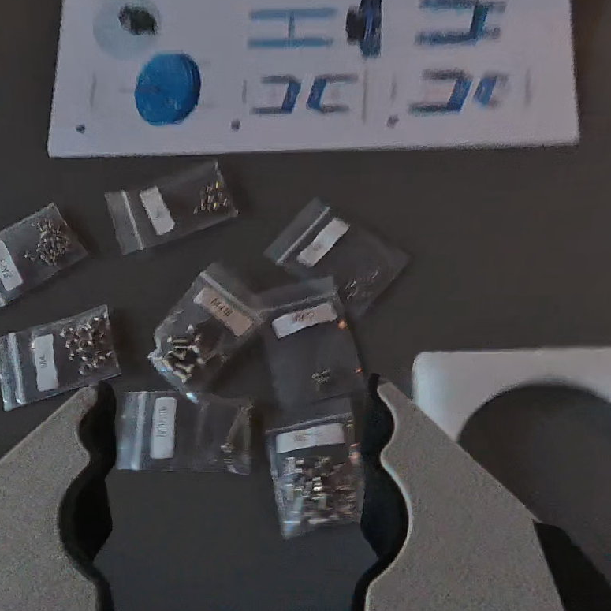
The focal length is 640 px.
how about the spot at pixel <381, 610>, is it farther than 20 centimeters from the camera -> No
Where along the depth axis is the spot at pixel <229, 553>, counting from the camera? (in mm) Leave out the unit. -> 264
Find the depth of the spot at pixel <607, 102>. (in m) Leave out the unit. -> 0.380
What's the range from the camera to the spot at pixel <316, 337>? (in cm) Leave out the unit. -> 31.5
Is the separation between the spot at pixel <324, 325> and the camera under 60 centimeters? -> Yes
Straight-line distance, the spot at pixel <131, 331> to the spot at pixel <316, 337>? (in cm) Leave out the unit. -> 9.3
